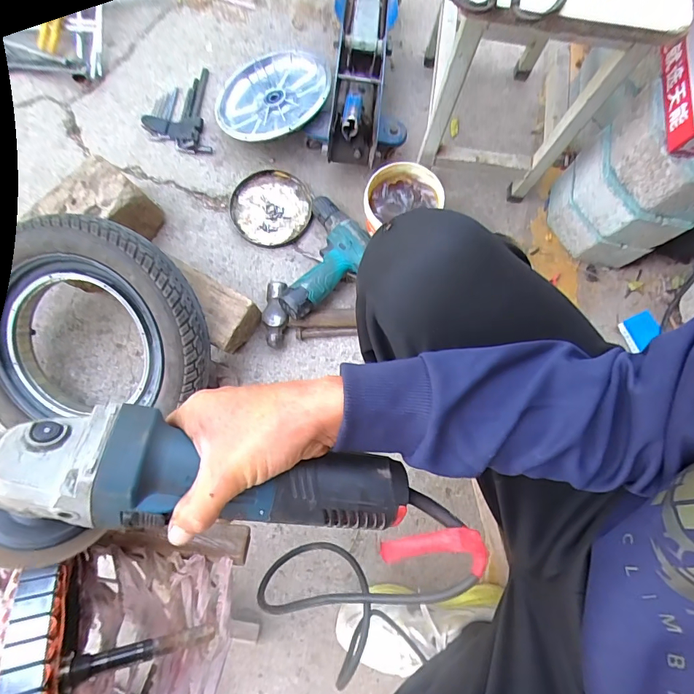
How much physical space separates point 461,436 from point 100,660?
315 mm

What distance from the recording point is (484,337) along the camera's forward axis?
292mm

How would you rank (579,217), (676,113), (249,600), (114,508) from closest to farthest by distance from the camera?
1. (114,508)
2. (676,113)
3. (249,600)
4. (579,217)

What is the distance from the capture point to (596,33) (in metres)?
0.427

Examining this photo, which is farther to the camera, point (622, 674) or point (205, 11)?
point (205, 11)

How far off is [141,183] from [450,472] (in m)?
0.731

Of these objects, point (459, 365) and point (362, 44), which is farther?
point (362, 44)

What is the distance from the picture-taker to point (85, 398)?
0.687 m

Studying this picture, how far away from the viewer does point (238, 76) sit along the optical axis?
0.721 meters

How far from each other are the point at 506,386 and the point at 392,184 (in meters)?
0.486

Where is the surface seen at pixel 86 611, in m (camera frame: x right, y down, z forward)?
(-0.240, 0.243, 0.378)

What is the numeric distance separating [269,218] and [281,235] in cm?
4.0

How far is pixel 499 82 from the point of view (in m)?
0.833

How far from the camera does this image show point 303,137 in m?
0.732

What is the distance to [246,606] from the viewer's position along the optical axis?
0.621m

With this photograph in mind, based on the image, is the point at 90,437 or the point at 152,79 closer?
the point at 90,437

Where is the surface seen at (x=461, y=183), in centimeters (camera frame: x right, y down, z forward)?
(20.8, -29.9, 75.0)

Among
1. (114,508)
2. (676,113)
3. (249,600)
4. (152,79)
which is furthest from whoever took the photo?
(152,79)

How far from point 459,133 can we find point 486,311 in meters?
0.637

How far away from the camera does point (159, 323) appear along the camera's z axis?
21.56 inches

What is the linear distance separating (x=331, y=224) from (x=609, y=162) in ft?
1.416

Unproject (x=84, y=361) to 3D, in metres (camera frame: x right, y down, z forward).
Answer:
(-0.442, 0.025, 0.690)

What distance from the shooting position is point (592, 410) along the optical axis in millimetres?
270
